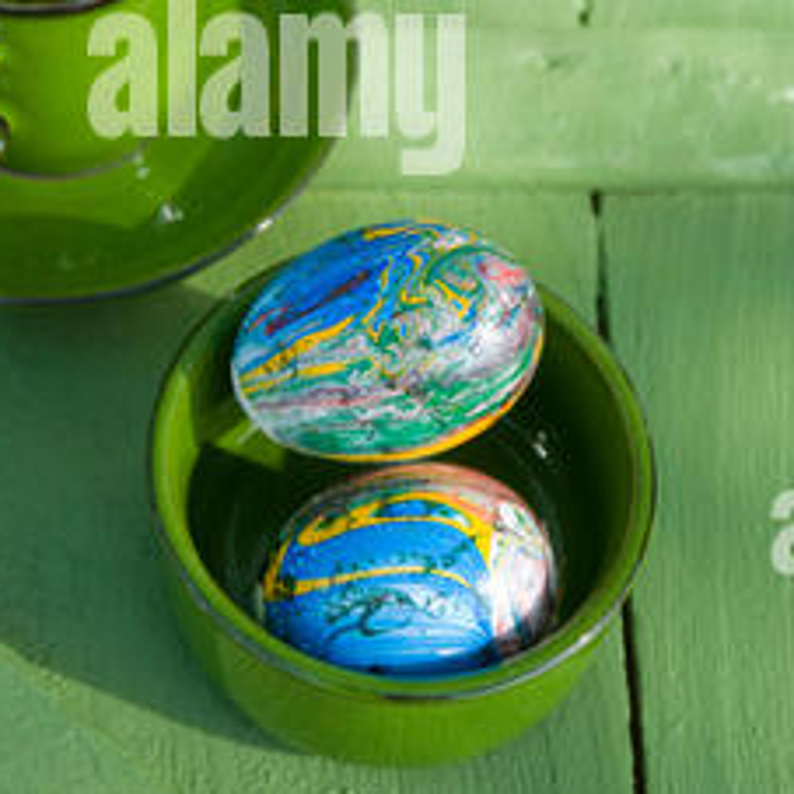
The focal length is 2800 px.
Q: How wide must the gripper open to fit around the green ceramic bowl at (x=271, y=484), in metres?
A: About 0.095 m.
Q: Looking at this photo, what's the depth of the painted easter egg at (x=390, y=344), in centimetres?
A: Roughly 50.7 cm.
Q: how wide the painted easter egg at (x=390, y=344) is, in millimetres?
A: Somewhere near 42 mm.
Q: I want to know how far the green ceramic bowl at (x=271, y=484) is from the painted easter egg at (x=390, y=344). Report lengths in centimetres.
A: approx 5.1 cm
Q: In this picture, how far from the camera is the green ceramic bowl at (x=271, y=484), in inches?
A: Depth: 21.3 in.
